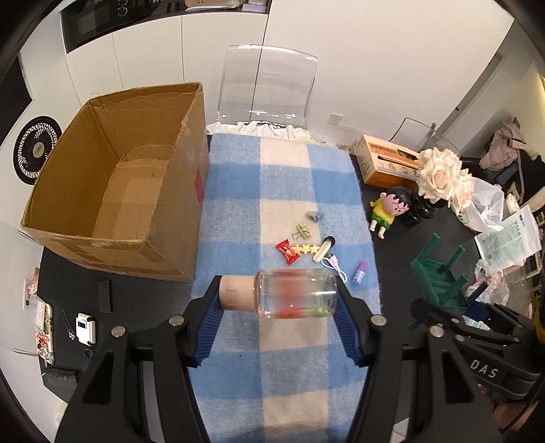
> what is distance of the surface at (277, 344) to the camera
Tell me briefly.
The depth is 33.2 centimetres.
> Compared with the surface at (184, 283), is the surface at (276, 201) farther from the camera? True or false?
True
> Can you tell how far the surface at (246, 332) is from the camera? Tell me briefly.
33.1 centimetres, roughly.
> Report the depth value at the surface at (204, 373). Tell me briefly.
It's about 28.3 centimetres away.
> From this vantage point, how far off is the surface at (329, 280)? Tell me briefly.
About 10.5 centimetres.
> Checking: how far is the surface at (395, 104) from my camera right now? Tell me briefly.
That's 107.6 centimetres.
